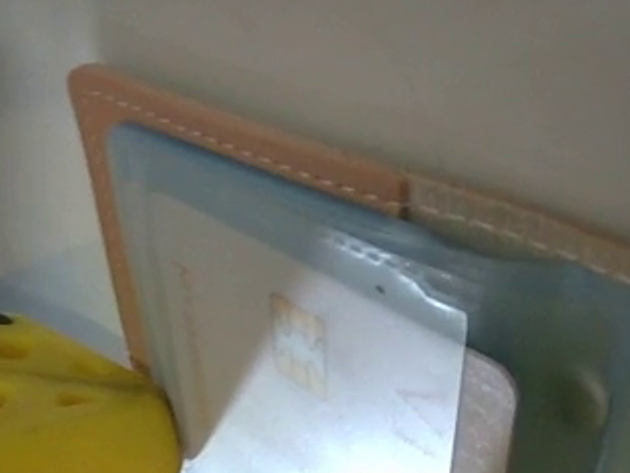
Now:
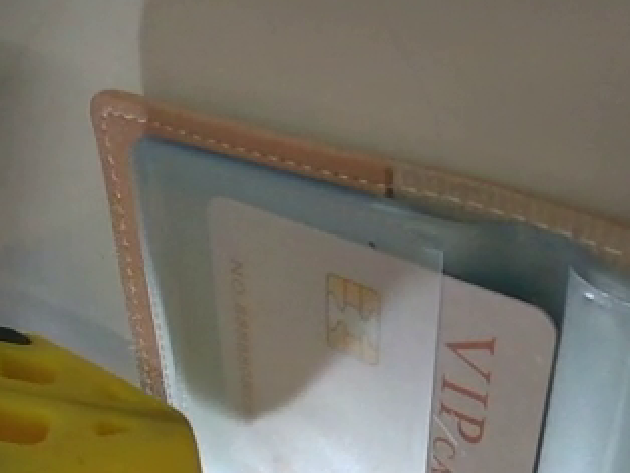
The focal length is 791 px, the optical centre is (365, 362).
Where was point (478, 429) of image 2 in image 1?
moved
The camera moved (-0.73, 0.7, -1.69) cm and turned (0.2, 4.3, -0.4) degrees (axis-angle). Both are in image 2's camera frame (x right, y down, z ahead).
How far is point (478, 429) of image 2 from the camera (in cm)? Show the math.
Match in image 1: it moved, so can't triangulate
Depth by eye: about 10.5 cm
